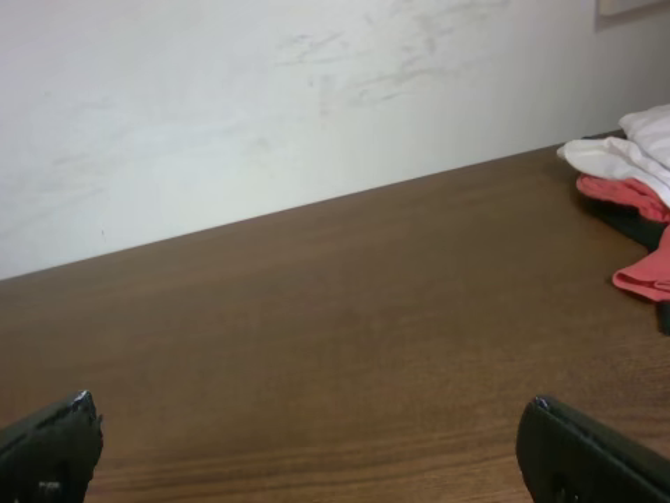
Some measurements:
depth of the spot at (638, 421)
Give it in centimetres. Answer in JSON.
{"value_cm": 26.1}

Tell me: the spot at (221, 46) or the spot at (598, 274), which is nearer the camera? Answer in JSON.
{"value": "spot at (598, 274)"}

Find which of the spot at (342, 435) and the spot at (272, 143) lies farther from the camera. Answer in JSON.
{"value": "spot at (272, 143)"}

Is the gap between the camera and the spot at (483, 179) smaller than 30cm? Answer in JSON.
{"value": false}

